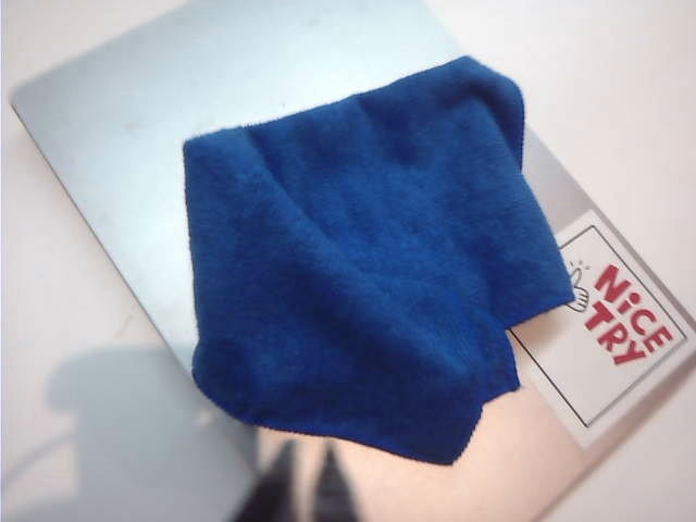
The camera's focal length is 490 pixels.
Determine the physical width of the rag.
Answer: 6.7 in.
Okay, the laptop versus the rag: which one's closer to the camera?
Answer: The rag.
